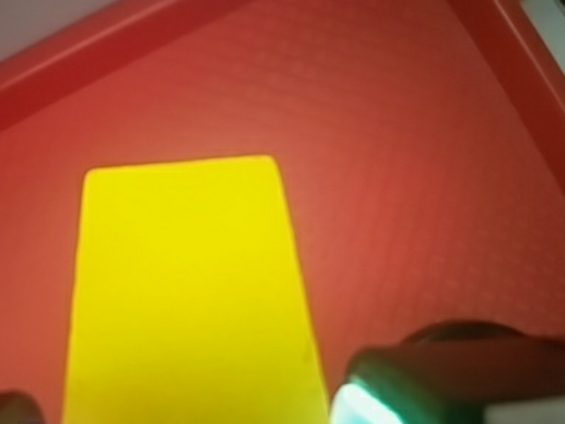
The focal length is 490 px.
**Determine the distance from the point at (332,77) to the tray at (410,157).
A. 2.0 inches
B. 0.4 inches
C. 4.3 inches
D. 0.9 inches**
A. 2.0 inches

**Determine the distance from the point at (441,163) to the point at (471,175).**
0.6 inches.

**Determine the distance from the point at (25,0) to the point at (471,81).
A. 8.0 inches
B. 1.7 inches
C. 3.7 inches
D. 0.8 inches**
A. 8.0 inches

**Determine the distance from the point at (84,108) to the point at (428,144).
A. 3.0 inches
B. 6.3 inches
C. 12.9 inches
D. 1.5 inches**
B. 6.3 inches

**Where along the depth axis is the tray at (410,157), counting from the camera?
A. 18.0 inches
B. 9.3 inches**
B. 9.3 inches

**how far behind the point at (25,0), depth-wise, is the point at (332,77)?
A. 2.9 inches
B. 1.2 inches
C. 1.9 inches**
C. 1.9 inches

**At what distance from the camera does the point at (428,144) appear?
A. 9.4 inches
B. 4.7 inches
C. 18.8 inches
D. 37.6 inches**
A. 9.4 inches

